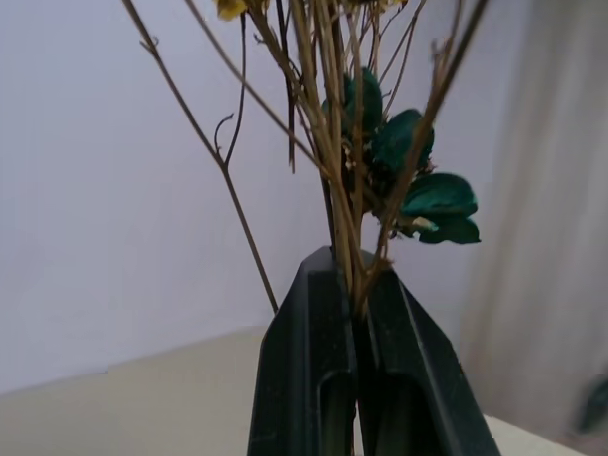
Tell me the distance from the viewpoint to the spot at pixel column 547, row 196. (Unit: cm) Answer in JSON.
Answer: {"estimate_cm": 111.8}
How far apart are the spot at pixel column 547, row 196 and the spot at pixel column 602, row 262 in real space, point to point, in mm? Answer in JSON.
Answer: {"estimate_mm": 226}
